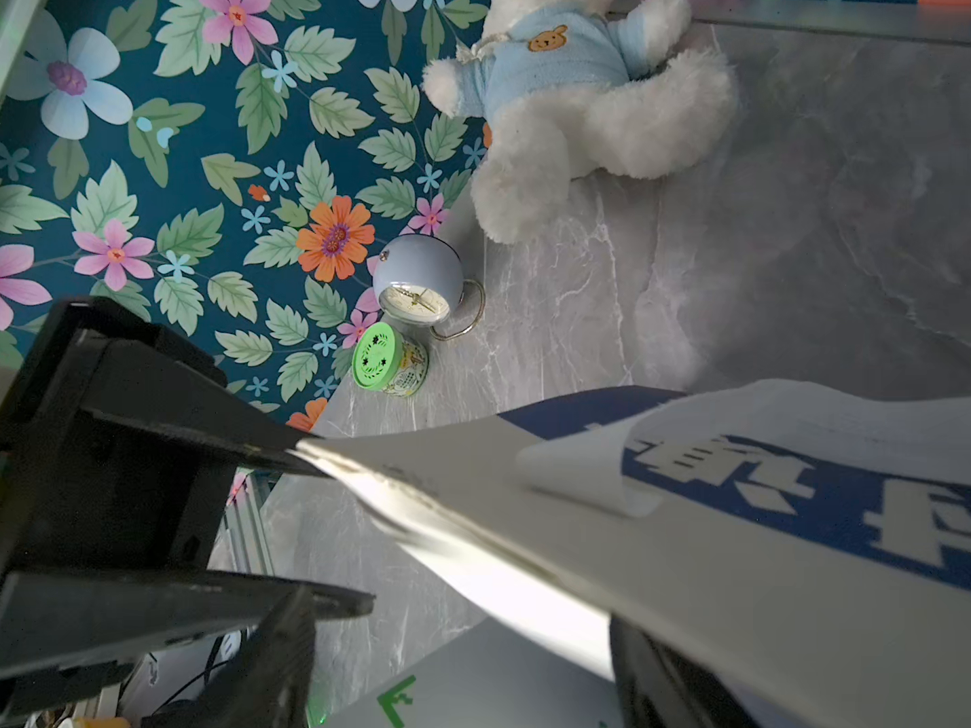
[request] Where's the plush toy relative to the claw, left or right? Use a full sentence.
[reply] In this image, the plush toy sits on the gripper's right.
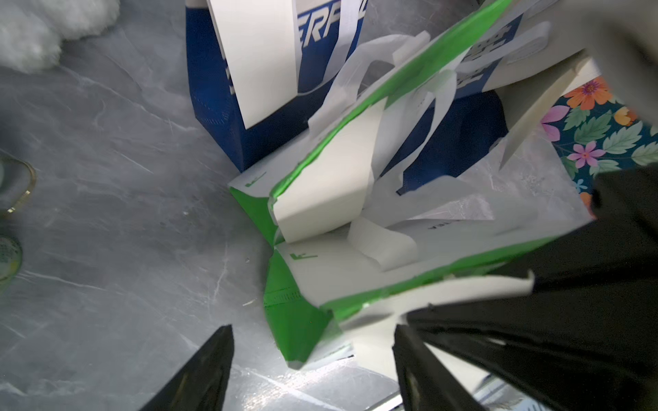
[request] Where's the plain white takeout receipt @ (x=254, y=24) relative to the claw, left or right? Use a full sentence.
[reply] In this image, the plain white takeout receipt sits on the gripper's left.
